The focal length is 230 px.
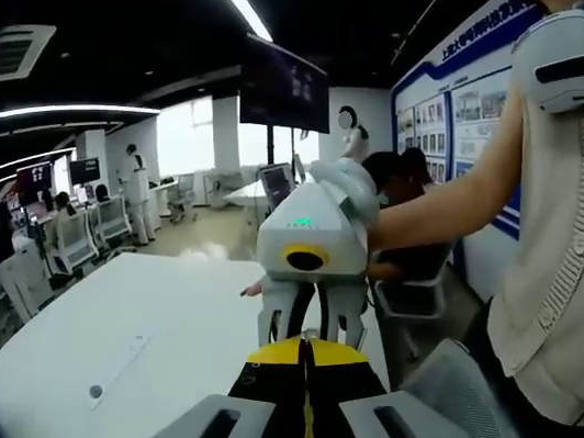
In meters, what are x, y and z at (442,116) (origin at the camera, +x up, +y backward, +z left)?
(1.192, -2.051, -1.685)

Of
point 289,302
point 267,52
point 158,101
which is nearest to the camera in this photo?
point 289,302

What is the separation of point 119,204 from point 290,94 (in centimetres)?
285.9

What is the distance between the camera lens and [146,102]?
3964 mm

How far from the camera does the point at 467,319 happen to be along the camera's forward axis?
133.5 centimetres

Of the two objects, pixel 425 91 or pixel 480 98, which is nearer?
pixel 480 98

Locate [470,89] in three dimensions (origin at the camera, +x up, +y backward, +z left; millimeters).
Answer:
(1219, -1399, -1589)

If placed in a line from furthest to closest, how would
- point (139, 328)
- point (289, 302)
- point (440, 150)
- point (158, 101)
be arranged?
point (158, 101) → point (440, 150) → point (139, 328) → point (289, 302)

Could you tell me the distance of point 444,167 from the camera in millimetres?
2177

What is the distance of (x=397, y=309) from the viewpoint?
1.010 meters

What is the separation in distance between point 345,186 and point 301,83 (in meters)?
0.956

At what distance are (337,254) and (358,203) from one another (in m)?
0.036

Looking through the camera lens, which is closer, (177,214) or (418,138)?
(418,138)

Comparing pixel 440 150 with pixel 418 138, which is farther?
pixel 418 138

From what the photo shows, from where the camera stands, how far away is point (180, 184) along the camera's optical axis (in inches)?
172.06

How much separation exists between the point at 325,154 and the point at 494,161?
15.111 ft

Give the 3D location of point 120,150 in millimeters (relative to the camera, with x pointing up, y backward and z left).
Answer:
(1930, -4942, 4765)

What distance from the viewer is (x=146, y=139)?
4.865m

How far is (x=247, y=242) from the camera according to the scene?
3.136 meters

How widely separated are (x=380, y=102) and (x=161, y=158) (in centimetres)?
513.6

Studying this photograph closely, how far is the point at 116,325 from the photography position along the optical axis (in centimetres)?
48.8

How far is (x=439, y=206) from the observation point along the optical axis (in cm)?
23.7

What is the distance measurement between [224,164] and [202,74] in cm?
206.9
